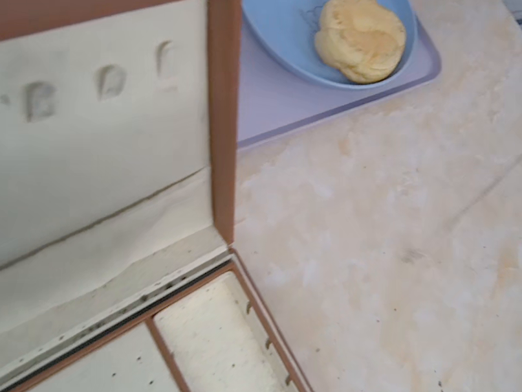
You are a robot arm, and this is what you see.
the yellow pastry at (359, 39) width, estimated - 3.5 in
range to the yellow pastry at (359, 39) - 16.6 in
